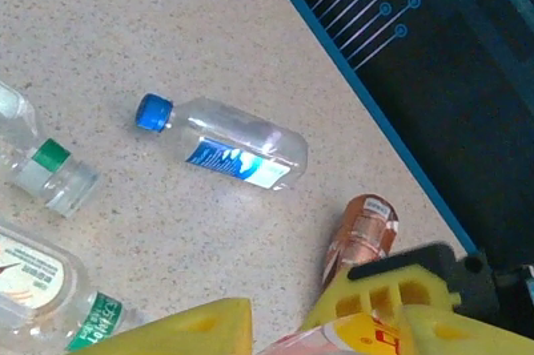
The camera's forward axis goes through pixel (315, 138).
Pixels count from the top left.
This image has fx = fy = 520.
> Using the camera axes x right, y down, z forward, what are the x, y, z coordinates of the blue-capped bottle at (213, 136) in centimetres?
(-9.0, -0.2, 46.1)
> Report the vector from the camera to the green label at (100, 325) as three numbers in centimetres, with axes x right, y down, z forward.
(-13.7, 11.9, 32.9)
